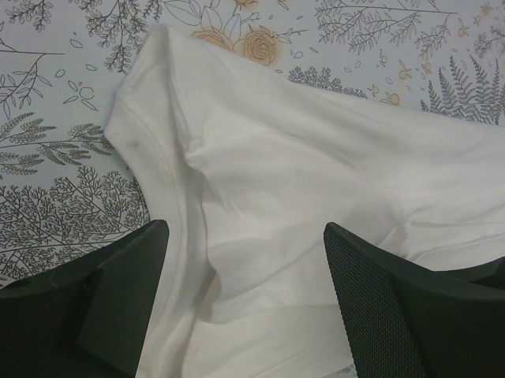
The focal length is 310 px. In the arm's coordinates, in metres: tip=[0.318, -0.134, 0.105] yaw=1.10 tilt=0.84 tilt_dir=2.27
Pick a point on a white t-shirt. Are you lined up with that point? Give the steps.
White t-shirt: at (249, 157)
Where the gripper would land if lowered straight down: (198, 203)
Error right in the picture ≈ 0.036 m
Error up in the picture ≈ 0.033 m
Picture right, in the arm's axes = (cos(yaw), sin(yaw)) = (cos(1.10), sin(1.10)) = (0.454, 0.891)
Picture up, in the arm's axes = (-sin(yaw), cos(yaw)) = (-0.891, 0.454)
Move = error right × picture right + error up × picture up = 0.036 × (0.454, 0.891) + 0.033 × (-0.891, 0.454) = (-0.013, 0.047) m
New position = tip + move = (0.318, -0.134) + (-0.013, 0.047) = (0.305, -0.087) m
Length of the move = √((-0.013)² + 0.047²) = 0.049 m
Lined up (within 0.02 m)? 0.049 ≥ 0.02, so no
